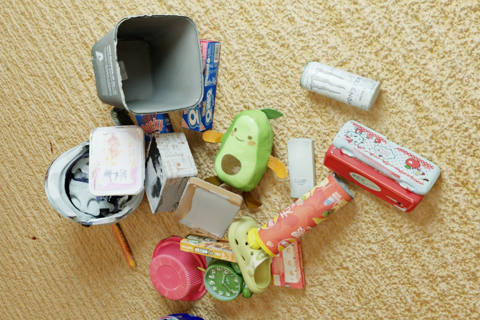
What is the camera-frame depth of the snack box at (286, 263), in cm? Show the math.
Opposite edges: (298, 239), (298, 288)
Physical span parallel to the image plane: about 11.6 cm
Span in the image = 288 - 239 = 49 px
Focal length: about 480 px
Distance = focal length * physical span / span in the image = 480 * 11.6 / 49 = 113.6 cm
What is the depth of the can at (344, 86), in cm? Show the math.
Opposite edges: (302, 72), (377, 97)
Physical span parallel to the image plane: about 15.6 cm
Span in the image = sqrt((377 - 302)^2 + (97 - 72)^2) = 79 px
Distance = focal length * physical span / span in the image = 480 * 15.6 / 79 = 94.8 cm
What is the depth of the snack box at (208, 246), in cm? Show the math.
Opposite edges: (180, 241), (232, 252)
Physical span parallel to the image plane: about 13.4 cm
Span in the image = sqrt((232 - 180)^2 + (252 - 241)^2) = 53 px
Distance = focal length * physical span / span in the image = 480 * 13.4 / 53 = 121.4 cm
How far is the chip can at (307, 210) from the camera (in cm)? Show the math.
Opposite edges: (253, 248), (345, 185)
Physical span parallel to the image plane: about 24.0 cm
Span in the image = sqrt((345 - 253)^2 + (248 - 185)^2) = 112 px
Distance = focal length * physical span / span in the image = 480 * 24.0 / 112 = 102.9 cm
